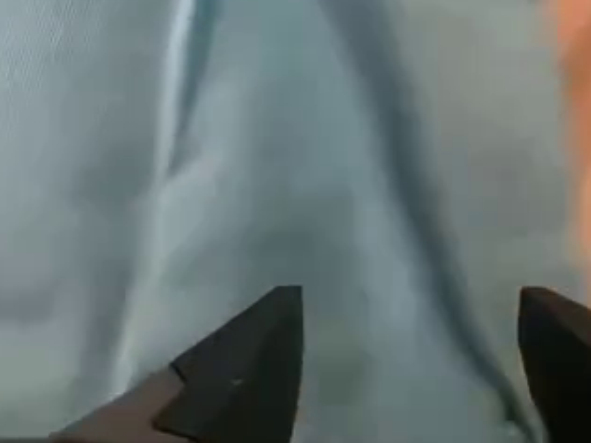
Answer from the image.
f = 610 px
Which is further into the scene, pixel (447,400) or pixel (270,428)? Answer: pixel (447,400)
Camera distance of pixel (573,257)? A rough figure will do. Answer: about 15 centimeters
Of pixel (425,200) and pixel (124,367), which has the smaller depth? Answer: pixel (124,367)
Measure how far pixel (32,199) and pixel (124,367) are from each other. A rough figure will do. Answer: about 4 centimeters
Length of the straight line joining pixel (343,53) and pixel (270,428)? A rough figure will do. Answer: about 9 centimeters
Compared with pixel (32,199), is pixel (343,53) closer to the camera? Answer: no
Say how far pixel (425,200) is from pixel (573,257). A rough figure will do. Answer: about 4 centimeters
